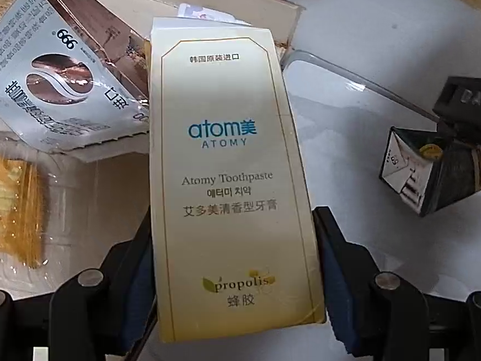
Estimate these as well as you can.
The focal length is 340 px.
Q1. Picture-wise, is the silver-brown coffee box at 54,81 up or down from the cream Atomy toothpaste box at 231,142?
A1. up

Q2. To reach the cream Atomy toothpaste box at 231,142, which way would the silver-brown coffee box at 54,81 need to slide across the image, right or left?
A2. right

Q3. The silver-brown coffee box at 54,81 is the target. Does the cream Atomy toothpaste box at 231,142 need to go farther from the camera or closer to it to reach it? Answer with one word.
A3. farther

Q4. Is the cream Atomy toothpaste box at 231,142 too wide to be grasped by fingers that can open only to 2 cm? (yes/no)
A4. Yes

